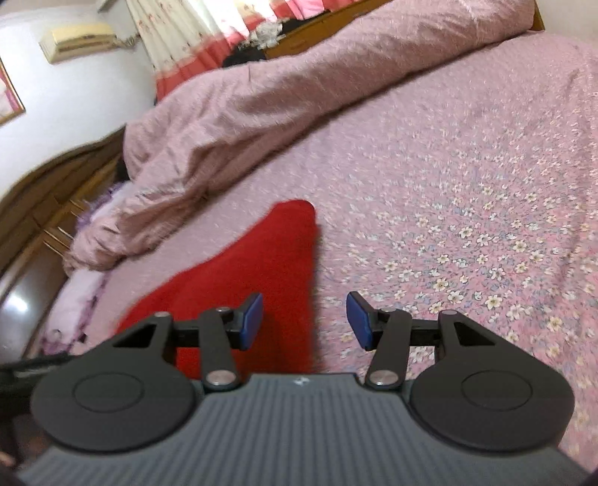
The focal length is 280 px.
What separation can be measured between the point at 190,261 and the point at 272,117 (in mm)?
341

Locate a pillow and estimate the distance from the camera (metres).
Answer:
[82, 292], 0.727 metres

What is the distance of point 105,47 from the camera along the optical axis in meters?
1.652

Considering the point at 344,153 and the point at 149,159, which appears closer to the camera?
the point at 344,153

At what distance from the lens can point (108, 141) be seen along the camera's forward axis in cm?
155.2

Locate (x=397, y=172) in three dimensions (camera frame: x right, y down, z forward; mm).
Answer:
(114, -72, 320)

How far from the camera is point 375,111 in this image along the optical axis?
48.1 centimetres

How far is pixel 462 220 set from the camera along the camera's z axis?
0.212 m

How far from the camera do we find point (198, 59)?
6.802ft

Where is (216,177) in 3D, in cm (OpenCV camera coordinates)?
(-19.9, -12.4, 61.0)

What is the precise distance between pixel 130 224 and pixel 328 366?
68.3 cm

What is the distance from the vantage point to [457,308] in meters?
0.163

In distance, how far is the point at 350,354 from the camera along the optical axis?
18.1 centimetres

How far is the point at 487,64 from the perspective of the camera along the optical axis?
383 millimetres

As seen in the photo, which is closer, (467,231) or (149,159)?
(467,231)

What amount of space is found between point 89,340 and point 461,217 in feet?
2.549

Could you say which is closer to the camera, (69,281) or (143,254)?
(143,254)

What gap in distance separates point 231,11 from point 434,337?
2.936 metres
